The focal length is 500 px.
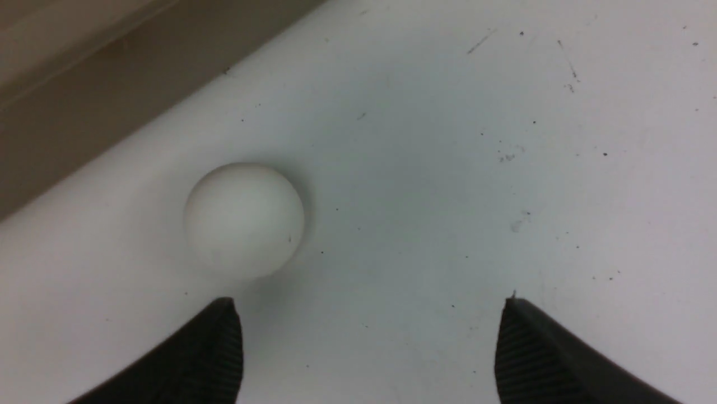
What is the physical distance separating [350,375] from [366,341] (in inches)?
0.49

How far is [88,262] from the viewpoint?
6.99 inches

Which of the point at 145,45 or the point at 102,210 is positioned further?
the point at 102,210

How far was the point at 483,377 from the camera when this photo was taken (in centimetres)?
17.8

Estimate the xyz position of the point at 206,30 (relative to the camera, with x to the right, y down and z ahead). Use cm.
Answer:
(-5.2, -6.0, 17.1)

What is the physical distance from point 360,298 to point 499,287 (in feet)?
0.18

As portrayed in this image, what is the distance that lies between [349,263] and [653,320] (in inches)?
4.68

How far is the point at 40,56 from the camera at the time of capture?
0.11m

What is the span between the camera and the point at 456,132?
219 millimetres

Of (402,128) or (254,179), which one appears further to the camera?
(402,128)

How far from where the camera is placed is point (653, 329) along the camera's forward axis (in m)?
0.19

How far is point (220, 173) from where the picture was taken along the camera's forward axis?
163mm

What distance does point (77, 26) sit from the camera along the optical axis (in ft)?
0.37

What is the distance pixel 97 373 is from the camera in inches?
6.43

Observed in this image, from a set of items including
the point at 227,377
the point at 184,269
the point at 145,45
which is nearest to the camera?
the point at 227,377

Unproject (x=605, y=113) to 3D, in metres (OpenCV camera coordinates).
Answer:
(0.113, -0.044, 0.234)

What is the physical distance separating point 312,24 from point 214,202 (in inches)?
4.58

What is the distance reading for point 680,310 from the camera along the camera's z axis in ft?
0.65

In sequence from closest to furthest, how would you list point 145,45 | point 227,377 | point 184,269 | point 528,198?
point 227,377
point 145,45
point 184,269
point 528,198

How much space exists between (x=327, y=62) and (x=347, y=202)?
2.73 inches

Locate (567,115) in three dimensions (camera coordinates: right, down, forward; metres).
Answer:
(0.094, -0.042, 0.231)

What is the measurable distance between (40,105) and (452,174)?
0.14 meters
